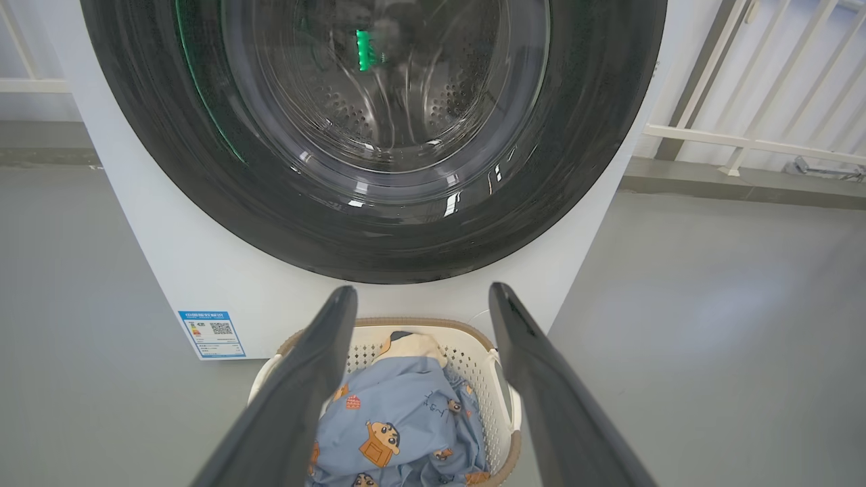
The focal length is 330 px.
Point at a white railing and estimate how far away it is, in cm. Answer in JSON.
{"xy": [758, 143], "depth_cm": 126.2}
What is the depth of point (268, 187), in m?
0.339
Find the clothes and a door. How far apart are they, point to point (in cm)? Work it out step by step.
Clothes: at (406, 413), depth ~ 38.8 cm
Door: at (575, 170), depth ~ 34.3 cm
Gap across the image ~ 32.8 cm
Depth gap = 38.8 - 34.3 = 4.5 cm
Distance = sqrt(gap across the image**2 + depth gap**2) = sqrt(32.8**2 + 4.5**2) = 33.1 cm
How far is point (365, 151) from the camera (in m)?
0.391
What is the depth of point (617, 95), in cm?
30.5
